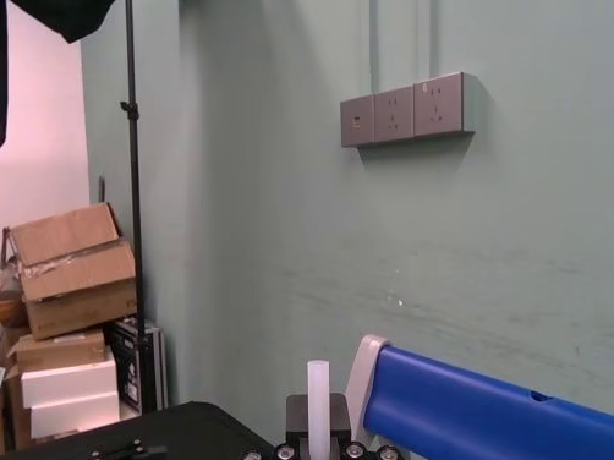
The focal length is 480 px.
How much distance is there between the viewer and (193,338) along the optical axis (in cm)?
155.5

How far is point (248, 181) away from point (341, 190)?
343 millimetres

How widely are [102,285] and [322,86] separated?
118.3cm

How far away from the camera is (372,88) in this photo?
88.5 centimetres

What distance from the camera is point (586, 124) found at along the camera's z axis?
2.040ft

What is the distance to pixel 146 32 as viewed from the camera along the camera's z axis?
1669 millimetres

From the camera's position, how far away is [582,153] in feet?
2.059

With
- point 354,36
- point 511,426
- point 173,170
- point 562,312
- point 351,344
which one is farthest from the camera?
point 173,170

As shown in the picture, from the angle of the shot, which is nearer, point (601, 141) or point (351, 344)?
point (601, 141)

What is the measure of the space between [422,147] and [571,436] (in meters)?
0.589

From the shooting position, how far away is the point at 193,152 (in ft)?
4.770

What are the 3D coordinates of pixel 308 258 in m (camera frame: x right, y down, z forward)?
(0.003, 0.064, 1.067)

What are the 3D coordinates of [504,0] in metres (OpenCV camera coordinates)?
(0.278, -0.323, 0.691)

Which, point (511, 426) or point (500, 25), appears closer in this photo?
point (511, 426)

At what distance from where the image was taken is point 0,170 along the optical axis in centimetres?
221.7

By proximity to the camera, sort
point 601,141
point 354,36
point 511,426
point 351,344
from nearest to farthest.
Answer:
point 511,426 < point 601,141 < point 354,36 < point 351,344

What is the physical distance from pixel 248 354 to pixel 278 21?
83.9 centimetres

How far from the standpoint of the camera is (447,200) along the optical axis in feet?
2.578

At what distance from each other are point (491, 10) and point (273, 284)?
0.738 m

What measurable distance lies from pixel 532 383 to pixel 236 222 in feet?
2.697

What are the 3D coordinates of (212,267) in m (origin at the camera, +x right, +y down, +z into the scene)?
(-0.282, 0.111, 1.418)

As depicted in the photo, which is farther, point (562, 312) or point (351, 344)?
point (351, 344)

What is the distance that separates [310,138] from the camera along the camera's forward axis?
1.034 metres
